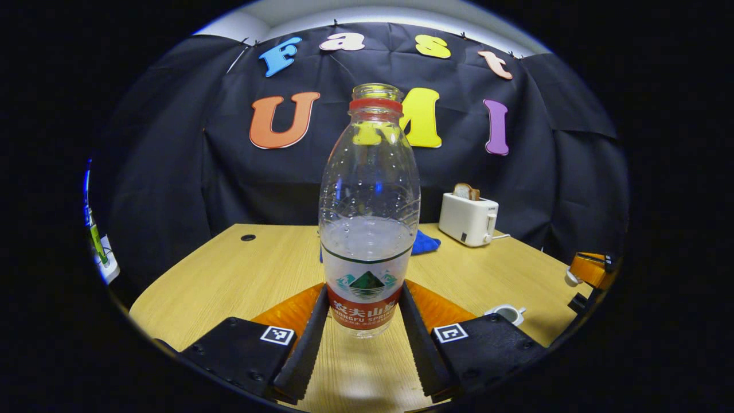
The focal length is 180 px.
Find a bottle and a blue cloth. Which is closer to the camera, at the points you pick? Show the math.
Bottle: at (370, 184), depth ≈ 8.8 cm
Blue cloth: at (426, 244), depth ≈ 47.9 cm
Compare the depths: 8.8 < 47.9
Answer: bottle
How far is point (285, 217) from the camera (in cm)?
65.4
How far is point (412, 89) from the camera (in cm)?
56.7
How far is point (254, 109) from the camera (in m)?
0.545
